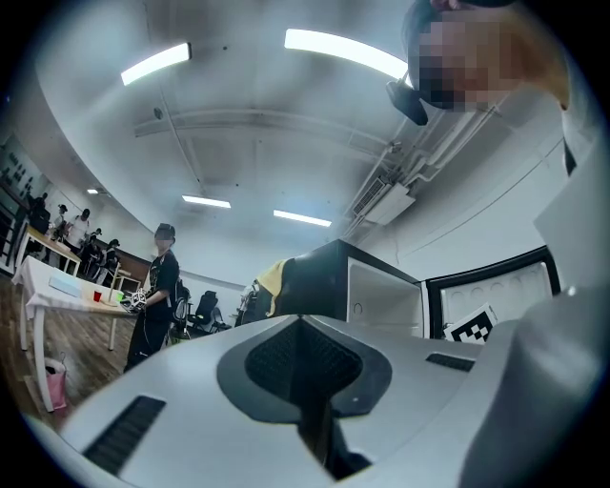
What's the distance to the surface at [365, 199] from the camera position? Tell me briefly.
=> Maybe 2.45 metres.
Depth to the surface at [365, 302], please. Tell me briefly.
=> The camera is 0.51 metres from the surface at [365, 302].
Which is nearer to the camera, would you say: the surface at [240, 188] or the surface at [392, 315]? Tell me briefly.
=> The surface at [392, 315], by the look of it.
